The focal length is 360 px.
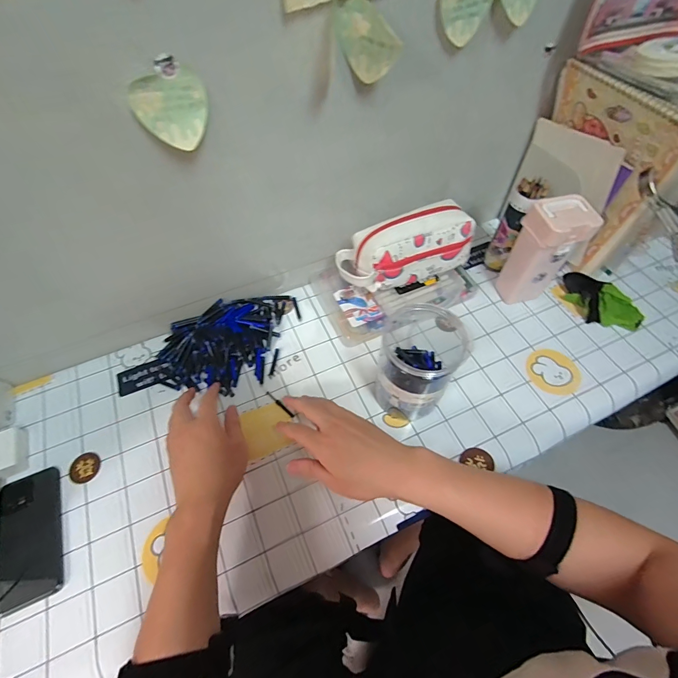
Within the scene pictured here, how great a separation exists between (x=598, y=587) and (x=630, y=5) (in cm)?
69.7

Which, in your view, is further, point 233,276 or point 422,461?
point 233,276

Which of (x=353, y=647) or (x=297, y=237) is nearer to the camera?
(x=353, y=647)

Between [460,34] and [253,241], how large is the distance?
1.344 ft

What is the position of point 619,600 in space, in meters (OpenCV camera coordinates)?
(0.255, 0.238, 0.324)

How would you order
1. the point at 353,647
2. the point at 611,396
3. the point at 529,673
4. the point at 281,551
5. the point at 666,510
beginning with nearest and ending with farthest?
the point at 529,673 < the point at 281,551 < the point at 353,647 < the point at 611,396 < the point at 666,510

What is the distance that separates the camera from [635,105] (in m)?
0.451

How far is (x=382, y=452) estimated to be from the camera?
0.385 metres

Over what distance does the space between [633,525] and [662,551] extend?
2.6cm

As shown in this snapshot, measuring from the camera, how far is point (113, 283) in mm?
525

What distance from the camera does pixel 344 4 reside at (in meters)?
0.354

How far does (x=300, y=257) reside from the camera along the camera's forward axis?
683 mm

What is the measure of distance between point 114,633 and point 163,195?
544mm

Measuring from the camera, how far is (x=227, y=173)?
55.7 centimetres

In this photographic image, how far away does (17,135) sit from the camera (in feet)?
1.245

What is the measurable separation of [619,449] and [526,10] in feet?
4.947

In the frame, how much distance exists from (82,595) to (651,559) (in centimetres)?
58.5

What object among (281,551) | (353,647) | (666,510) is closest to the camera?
(281,551)

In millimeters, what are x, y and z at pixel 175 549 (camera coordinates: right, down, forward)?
(-155, 199, 336)

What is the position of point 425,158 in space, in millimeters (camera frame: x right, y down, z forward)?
(144, -302, 594)

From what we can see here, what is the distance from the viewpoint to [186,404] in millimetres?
462

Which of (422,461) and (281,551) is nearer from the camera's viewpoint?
(422,461)

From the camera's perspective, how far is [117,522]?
1.470 feet
